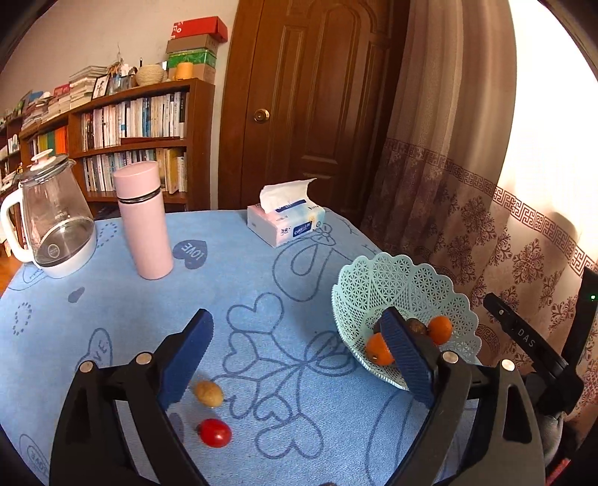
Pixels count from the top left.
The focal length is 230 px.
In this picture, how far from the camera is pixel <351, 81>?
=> 88.0 cm
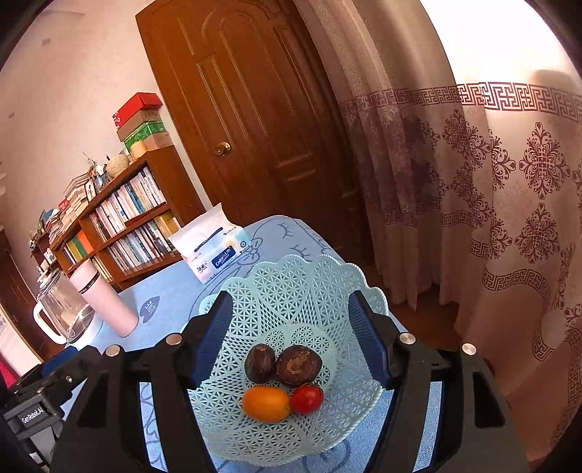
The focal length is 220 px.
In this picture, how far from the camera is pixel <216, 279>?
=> 38.6 cm
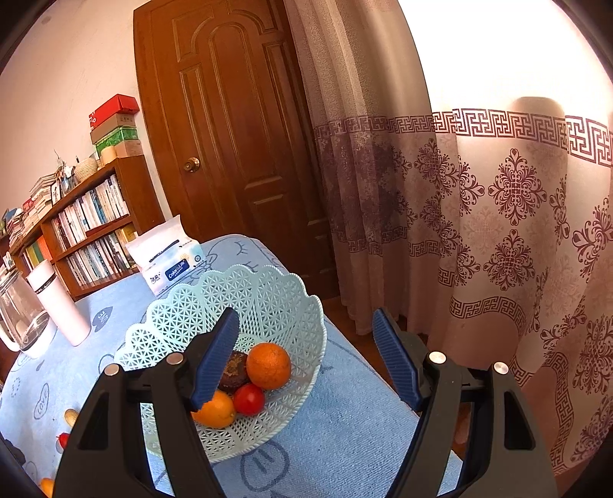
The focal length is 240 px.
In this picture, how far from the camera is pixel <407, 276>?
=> 83.0 cm
